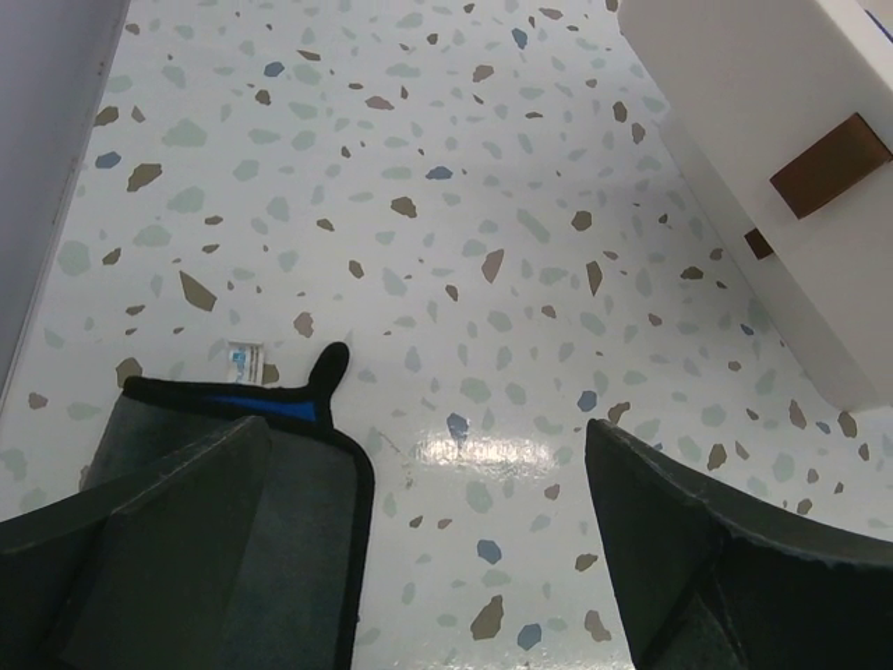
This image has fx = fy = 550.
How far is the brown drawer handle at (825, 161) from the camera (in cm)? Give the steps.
Physical size ≈ 1.9 cm
Edge pixels: (813, 145), (846, 188)
Size in pixels = √((846 - 813)² + (188 - 145)²) = 54 px
Depth = focal length × physical size / size in pixels = 550 × 1.9 / 54 = 19.4 cm
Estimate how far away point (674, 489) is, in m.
0.094
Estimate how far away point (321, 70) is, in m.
0.404
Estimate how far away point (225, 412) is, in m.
0.307
